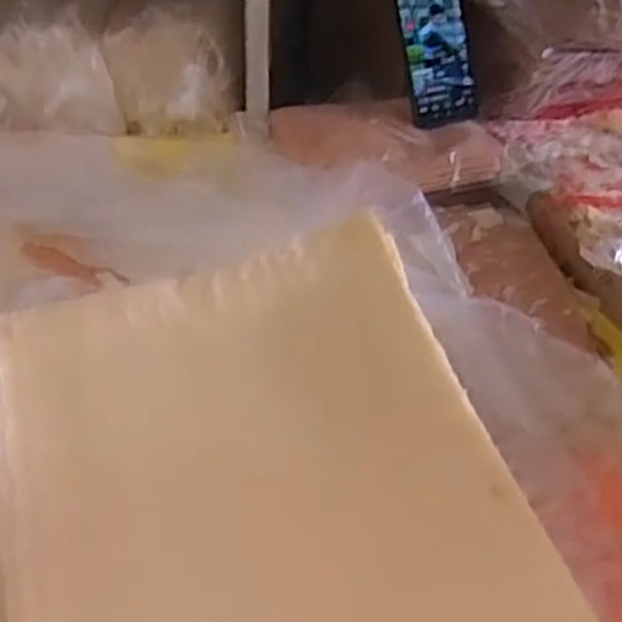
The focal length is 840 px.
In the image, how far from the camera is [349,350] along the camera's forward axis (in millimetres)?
651

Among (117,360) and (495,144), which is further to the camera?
(495,144)

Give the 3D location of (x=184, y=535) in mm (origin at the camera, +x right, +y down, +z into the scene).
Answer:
(-86, 153, 569)

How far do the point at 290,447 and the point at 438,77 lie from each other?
1.596ft

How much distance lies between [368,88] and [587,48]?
28.3 centimetres

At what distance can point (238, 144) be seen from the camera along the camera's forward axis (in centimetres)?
90.3

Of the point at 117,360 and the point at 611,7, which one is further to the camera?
the point at 611,7

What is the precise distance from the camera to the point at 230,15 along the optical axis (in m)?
0.955

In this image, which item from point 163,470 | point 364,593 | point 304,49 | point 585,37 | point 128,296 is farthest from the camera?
point 304,49

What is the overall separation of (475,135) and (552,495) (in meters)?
0.415

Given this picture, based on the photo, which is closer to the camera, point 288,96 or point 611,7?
point 611,7

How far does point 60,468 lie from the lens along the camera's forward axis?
58.8 cm

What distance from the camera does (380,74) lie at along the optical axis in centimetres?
102.8

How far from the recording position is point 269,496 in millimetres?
591

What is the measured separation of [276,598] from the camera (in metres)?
0.535

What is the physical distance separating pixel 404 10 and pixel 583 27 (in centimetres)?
18.5

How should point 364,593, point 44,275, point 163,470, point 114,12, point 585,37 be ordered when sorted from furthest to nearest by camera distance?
1. point 114,12
2. point 585,37
3. point 44,275
4. point 163,470
5. point 364,593

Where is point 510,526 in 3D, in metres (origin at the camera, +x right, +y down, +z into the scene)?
(0.128, 0.138, 0.530)

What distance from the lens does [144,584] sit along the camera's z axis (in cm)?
53.9

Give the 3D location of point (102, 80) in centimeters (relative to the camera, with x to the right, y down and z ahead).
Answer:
(-21.8, -24.1, 90.8)

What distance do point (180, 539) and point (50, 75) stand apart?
557mm

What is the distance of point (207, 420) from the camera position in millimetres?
629

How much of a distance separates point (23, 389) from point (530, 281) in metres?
0.451
